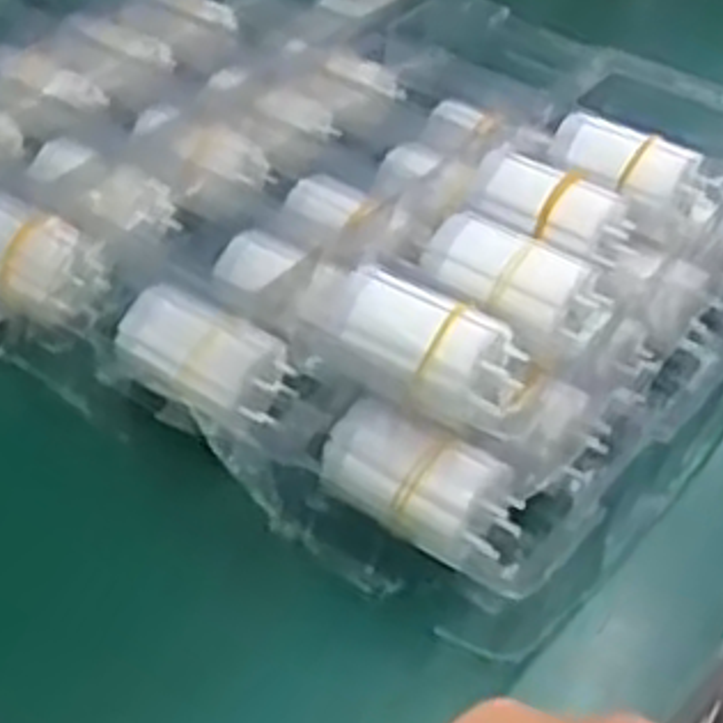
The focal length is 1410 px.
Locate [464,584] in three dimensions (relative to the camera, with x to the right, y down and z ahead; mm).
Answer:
(32, 70, 452)

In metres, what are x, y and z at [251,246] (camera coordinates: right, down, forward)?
(-0.042, -0.044, 0.535)

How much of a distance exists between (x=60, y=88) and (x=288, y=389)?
21.9cm

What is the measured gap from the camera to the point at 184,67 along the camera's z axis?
668 mm

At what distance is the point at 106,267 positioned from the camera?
0.522 metres

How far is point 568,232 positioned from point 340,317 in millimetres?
106

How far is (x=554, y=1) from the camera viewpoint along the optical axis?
942mm

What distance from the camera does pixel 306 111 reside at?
63.5 centimetres

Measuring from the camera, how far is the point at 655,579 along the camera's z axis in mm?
482

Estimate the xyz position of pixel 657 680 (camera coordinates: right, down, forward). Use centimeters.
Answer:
(9.3, 10.1, 45.8)

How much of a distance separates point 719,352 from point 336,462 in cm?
17.6

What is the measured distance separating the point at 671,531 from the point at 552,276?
9.7cm

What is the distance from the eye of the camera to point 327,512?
47.2 centimetres

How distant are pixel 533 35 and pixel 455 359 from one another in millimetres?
266

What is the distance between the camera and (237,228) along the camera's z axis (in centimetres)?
54.4

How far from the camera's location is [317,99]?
633 millimetres

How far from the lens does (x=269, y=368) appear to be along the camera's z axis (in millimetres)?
486
